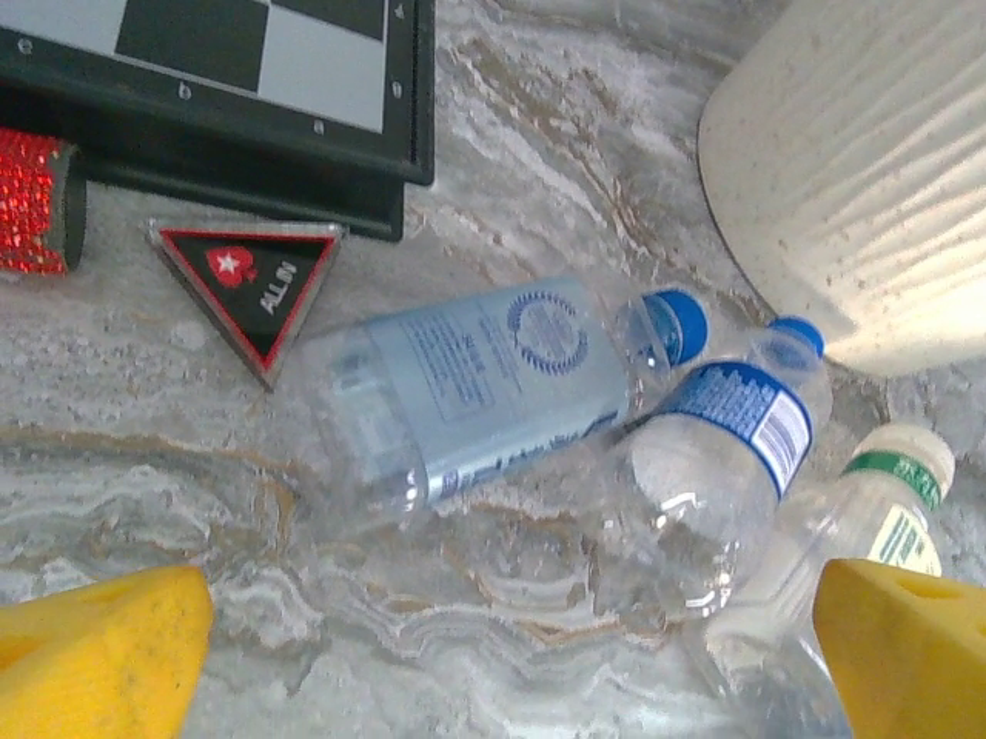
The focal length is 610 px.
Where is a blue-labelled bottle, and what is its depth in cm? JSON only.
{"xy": [433, 399], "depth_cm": 16.5}
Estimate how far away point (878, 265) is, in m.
0.274
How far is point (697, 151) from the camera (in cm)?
35.1
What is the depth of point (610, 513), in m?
0.205
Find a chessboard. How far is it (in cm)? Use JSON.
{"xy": [285, 108], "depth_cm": 19.4}
